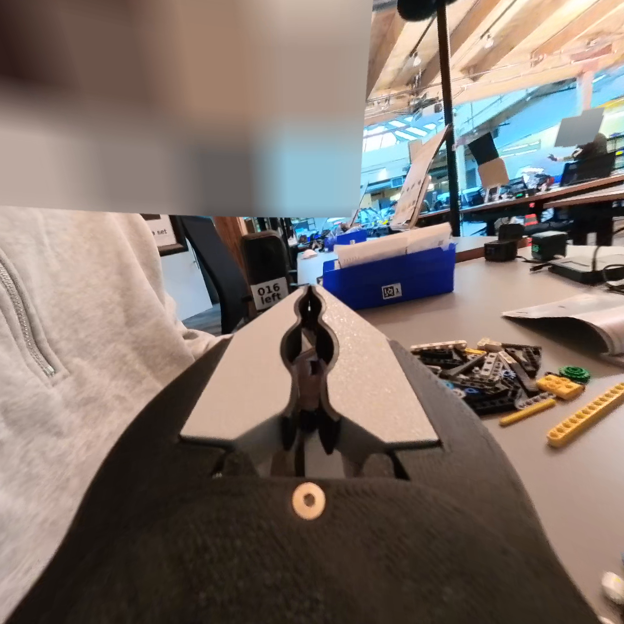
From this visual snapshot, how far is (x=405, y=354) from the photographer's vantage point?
0.293 ft

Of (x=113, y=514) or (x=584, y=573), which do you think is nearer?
(x=113, y=514)

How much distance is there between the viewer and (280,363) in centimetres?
8.5

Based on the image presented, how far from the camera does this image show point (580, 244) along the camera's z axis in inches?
81.52

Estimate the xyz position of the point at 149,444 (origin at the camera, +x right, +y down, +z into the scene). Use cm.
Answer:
(-3.7, 3.0, 6.3)

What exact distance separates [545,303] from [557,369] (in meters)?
0.204

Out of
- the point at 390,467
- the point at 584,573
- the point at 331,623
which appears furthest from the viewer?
the point at 584,573

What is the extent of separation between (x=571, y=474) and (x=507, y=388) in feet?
0.282

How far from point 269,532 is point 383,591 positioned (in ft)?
0.062

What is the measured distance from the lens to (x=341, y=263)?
577 mm

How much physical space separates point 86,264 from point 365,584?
0.263 m

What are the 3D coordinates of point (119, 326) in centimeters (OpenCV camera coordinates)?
(-15.7, 1.2, 22.3)

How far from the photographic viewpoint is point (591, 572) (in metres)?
0.133

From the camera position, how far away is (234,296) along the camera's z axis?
4.221 feet

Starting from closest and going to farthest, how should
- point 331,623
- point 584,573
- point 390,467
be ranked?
point 331,623 → point 390,467 → point 584,573

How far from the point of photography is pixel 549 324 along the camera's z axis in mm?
368

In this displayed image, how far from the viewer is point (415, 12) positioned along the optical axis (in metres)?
1.434

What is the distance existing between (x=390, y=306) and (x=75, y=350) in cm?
51.8

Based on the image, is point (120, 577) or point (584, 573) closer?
point (120, 577)

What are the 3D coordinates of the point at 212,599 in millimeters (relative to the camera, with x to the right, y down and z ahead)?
(-14, 41, 39)

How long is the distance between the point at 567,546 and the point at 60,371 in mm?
305

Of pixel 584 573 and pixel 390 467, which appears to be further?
pixel 584 573

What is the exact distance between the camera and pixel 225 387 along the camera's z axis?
0.076 metres
